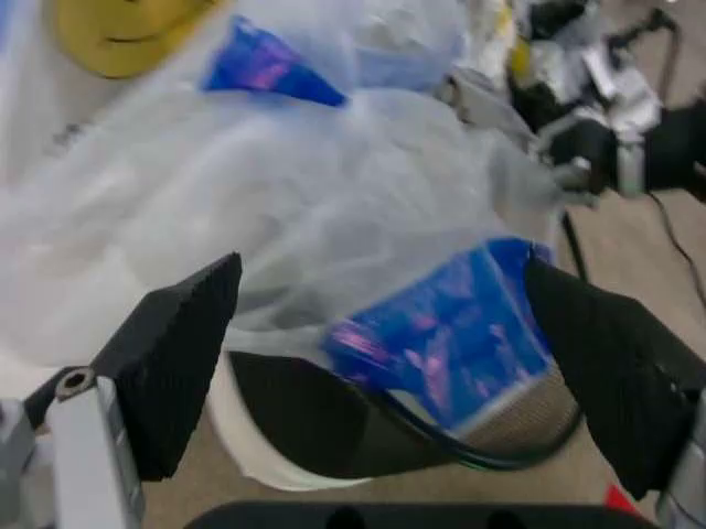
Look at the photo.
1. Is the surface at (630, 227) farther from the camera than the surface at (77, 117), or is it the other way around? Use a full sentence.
Checking the surface at (630, 227) against the surface at (77, 117), the farther from the camera turns out to be the surface at (630, 227).
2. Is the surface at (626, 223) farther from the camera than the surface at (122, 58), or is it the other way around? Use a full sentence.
Checking the surface at (626, 223) against the surface at (122, 58), the farther from the camera turns out to be the surface at (626, 223).
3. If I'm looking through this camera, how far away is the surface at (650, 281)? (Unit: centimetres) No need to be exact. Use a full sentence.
The range from the camera to the surface at (650, 281) is 81 centimeters.
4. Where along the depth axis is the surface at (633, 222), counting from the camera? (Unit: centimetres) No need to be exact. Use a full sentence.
The distance from the camera to the surface at (633, 222) is 89 centimeters.
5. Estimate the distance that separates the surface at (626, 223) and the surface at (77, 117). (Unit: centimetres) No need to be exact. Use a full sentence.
Between the surface at (626, 223) and the surface at (77, 117), the distance is 108 centimeters.
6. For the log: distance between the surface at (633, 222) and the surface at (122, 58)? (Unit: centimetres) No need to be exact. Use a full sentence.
Between the surface at (633, 222) and the surface at (122, 58), the distance is 107 centimeters.
